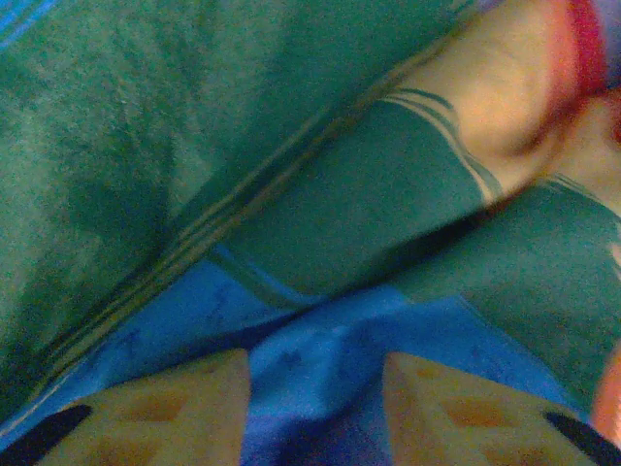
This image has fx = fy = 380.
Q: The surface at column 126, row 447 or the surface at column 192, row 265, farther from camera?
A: The surface at column 192, row 265.
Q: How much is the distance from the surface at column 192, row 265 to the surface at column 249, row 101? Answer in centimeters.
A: Around 4.1cm.
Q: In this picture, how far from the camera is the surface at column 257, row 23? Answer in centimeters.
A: Around 8.4cm.
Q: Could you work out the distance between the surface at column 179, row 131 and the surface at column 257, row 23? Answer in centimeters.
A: Around 3.0cm.
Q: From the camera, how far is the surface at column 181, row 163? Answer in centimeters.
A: Around 8.5cm.
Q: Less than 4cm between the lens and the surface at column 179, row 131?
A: No.
